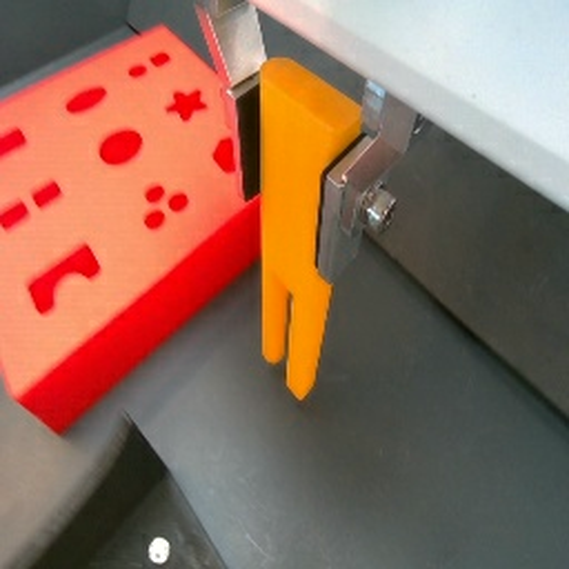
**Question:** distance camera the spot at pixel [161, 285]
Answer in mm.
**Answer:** 231 mm

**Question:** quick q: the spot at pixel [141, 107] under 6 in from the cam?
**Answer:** No

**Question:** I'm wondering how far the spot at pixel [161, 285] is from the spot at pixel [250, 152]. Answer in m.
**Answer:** 0.119 m

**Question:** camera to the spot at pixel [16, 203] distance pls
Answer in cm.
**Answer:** 25.8 cm

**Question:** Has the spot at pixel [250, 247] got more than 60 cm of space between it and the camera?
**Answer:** No

